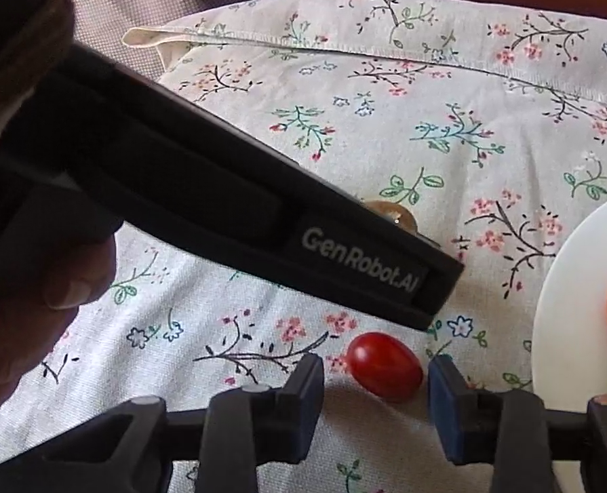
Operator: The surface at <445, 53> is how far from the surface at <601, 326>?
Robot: 208 mm
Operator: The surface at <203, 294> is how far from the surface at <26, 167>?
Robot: 140 mm
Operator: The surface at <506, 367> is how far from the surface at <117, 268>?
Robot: 172 mm
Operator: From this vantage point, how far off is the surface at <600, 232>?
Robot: 180 mm
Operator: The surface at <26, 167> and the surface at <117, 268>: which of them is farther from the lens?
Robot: The surface at <117, 268>
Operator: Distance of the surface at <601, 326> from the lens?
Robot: 156 mm
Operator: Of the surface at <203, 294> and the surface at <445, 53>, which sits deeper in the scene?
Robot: The surface at <445, 53>
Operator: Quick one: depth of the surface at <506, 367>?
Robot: 162 mm
